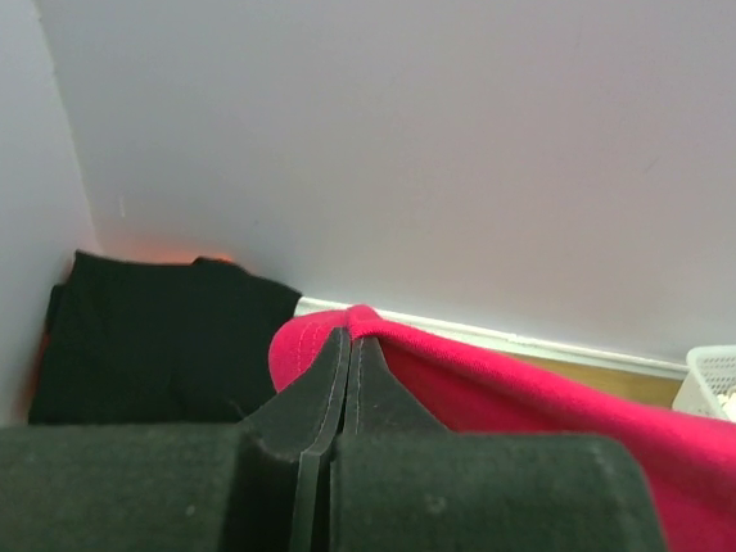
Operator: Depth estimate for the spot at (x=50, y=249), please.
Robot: approx. 22.3 in
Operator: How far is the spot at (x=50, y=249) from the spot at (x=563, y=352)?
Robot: approx. 28.4 in
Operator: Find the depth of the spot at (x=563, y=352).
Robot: approx. 31.2 in
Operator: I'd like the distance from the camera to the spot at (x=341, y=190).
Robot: approx. 24.4 in
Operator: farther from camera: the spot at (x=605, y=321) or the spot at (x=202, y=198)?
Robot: the spot at (x=605, y=321)
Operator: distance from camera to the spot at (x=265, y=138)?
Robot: approx. 22.6 in
